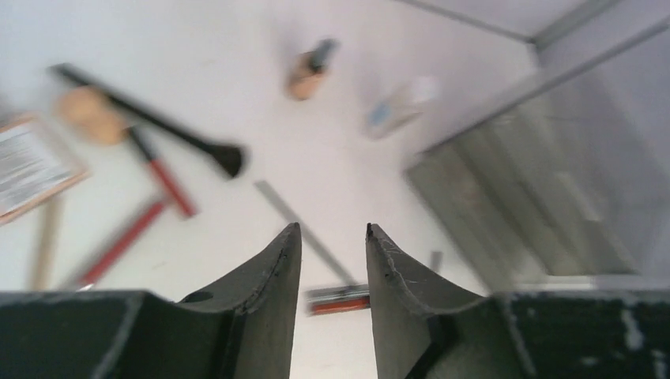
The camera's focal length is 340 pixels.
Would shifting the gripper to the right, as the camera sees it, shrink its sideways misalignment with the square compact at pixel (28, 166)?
no

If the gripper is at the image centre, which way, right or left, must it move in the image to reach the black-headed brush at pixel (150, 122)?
left

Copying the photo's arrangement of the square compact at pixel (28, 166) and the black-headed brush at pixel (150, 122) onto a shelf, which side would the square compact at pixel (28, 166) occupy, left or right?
left

